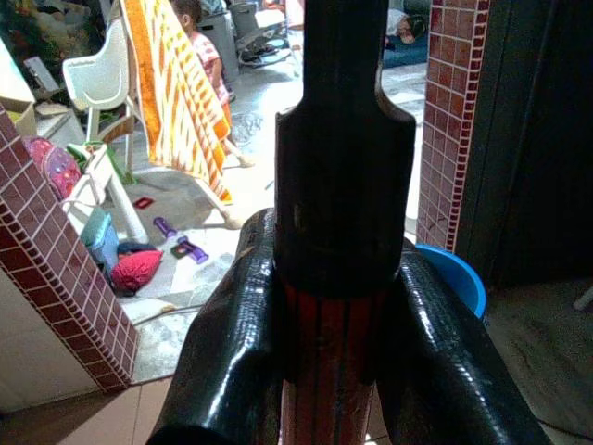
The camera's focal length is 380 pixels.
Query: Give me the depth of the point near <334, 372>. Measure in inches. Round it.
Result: It's 3 inches away.
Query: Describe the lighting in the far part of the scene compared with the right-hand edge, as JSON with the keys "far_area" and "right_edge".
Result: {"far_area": "bright", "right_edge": "dark"}
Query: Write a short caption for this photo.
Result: Gripper facing a cluttered, tiled doorway
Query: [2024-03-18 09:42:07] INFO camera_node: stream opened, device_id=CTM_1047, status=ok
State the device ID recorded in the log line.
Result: The device ID is CTM_1047.
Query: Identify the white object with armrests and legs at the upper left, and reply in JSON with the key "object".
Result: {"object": "plastic chair"}
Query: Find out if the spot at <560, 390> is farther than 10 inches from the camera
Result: yes
